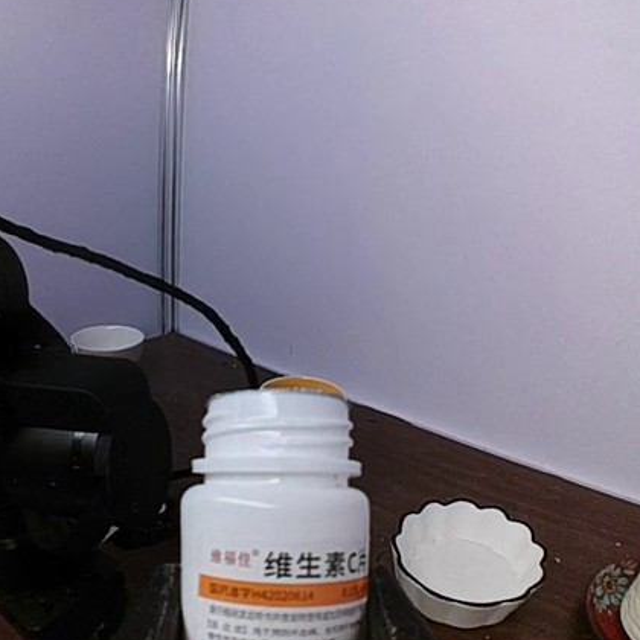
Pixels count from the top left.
(1) Does dragging the white scalloped bowl at (467, 560) leftward take it away from the middle of the image?
Solution: no
(2) Counting pixel columns from the left edge, does the white scalloped bowl at (467, 560) come after the middle column?
Solution: yes
